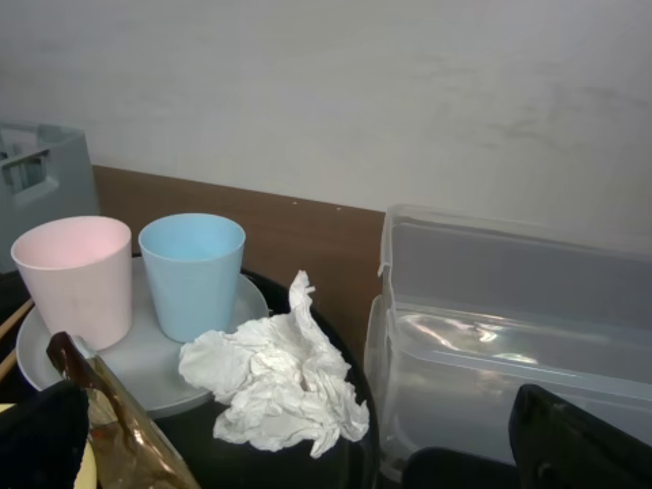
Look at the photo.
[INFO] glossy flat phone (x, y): not in view
[INFO] napkin (x, y): (270,381)
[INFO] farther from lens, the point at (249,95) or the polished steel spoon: no polished steel spoon visible
